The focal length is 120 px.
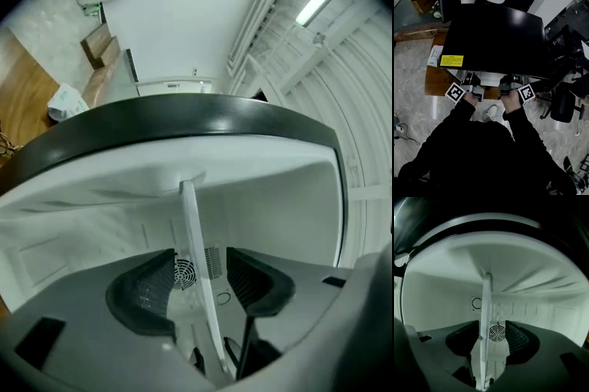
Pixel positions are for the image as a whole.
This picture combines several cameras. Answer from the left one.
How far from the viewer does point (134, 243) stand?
0.758ft

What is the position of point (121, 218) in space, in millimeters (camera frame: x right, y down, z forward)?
(-168, 51, 233)

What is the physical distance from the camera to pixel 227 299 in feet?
0.843

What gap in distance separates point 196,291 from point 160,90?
13.361 ft

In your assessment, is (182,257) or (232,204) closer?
(182,257)

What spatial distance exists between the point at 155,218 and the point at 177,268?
122 mm

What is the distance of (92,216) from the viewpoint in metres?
0.224

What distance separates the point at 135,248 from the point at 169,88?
3.932 metres

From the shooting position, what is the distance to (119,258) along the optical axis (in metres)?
0.224

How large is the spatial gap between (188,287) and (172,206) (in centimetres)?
20.5

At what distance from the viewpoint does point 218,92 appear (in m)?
2.867

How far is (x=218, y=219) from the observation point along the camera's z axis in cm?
26.4

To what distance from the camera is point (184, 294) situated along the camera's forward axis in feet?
0.782

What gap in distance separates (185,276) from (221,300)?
143mm

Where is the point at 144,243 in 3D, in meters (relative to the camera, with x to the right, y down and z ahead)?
(-0.114, 0.104, 0.233)

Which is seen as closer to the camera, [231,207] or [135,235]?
[135,235]

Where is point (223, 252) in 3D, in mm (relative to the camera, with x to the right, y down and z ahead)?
(67, 137, 261)

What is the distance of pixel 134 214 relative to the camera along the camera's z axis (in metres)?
0.237

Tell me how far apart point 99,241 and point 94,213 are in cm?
6.9

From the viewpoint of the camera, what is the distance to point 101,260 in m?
0.217
